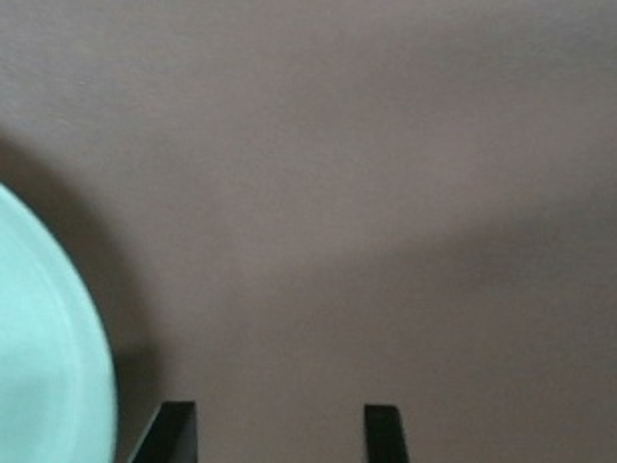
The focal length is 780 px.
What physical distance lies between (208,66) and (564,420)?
7.47 inches

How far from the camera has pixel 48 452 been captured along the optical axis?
290mm

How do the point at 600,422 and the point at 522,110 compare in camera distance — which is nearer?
the point at 522,110

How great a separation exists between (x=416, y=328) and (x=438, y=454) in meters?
0.052

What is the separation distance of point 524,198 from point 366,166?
0.059 metres

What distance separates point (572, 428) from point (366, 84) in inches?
6.11

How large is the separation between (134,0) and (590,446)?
239 millimetres

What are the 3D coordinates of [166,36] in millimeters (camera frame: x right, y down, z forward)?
(-49, -68, 265)

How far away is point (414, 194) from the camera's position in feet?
0.919

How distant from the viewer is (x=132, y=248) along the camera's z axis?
28.1 cm

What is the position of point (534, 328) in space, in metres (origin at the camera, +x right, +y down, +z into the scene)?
(0.085, 0.036, 0.293)

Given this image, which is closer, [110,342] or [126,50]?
[126,50]

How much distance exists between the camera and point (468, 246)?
0.285m

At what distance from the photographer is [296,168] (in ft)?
0.908

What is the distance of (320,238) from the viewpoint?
28.3 cm

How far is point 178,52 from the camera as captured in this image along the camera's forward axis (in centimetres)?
26.7

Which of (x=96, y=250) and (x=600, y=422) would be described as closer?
(x=96, y=250)

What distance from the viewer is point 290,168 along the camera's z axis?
27.7 cm

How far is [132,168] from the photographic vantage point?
0.275 metres

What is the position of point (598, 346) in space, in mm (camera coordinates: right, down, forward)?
(110, 44, 296)

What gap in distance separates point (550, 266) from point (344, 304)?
7.8 cm
